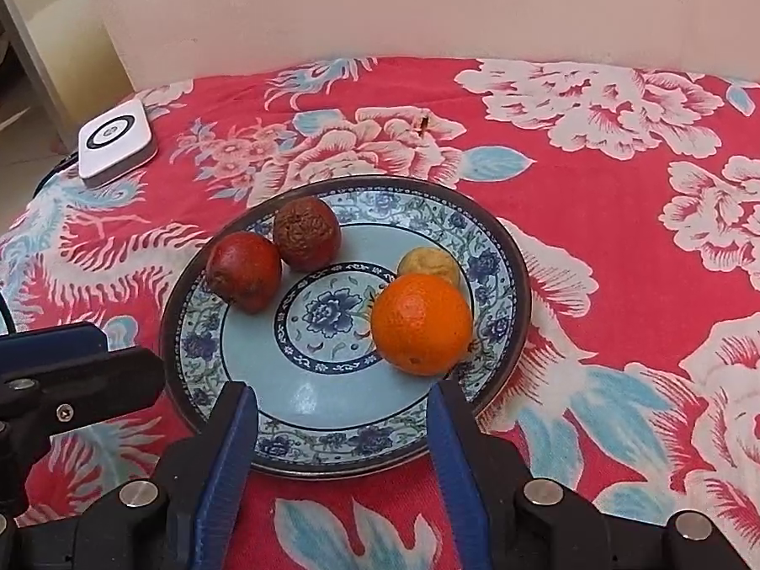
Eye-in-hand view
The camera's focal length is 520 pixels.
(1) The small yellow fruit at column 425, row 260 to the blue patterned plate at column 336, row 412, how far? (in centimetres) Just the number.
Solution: 6
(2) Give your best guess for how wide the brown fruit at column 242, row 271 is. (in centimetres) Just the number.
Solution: 3
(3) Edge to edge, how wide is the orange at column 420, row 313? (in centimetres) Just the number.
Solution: 3
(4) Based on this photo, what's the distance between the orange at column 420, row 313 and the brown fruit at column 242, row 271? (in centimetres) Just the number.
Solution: 8
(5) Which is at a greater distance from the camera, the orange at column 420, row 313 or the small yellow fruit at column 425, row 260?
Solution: small yellow fruit
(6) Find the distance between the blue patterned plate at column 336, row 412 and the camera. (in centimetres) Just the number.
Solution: 18
